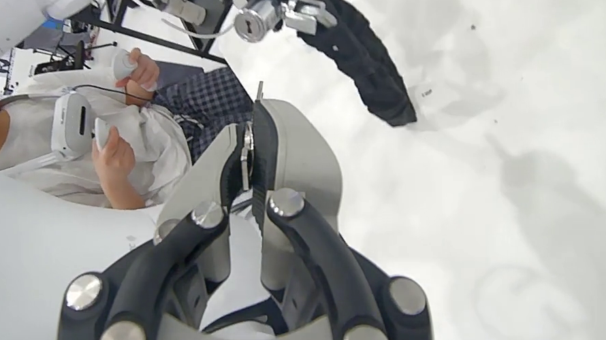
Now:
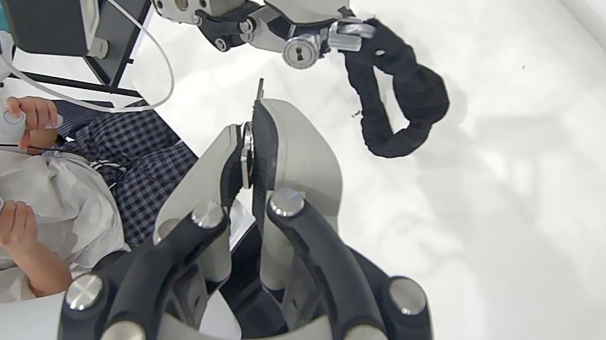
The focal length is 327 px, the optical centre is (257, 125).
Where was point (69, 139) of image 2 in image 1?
[160, 93]
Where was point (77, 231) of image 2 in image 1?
[155, 173]
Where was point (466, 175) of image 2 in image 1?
[535, 174]
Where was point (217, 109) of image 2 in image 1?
[289, 76]
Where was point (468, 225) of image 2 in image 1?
[527, 227]
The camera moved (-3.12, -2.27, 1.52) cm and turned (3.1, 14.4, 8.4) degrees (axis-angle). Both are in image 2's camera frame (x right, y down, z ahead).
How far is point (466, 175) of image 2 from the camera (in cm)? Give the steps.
In image 1: (535, 174)
Lens distortion: too large to triangulate
Estimated depth ≈ 33.2 cm
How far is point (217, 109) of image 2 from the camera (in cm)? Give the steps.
In image 1: (289, 76)
Lens distortion: small
With the camera's turn undone = (289, 76) rotated by (-3.1, -14.4, -8.4) degrees = (200, 96)
Shift in x = 200 − 217 = -17 px
Pixels from centre = 200 − 257 = -57 px
Depth = (focal length × move right − pixels from centre × move ahead) / shift = (327 × (-3.12) − (-57) × 1.52) / (-17) = (-1020.24 − (-86.64)) / (-17) = -933.6 / (-17) = 54.9 cm
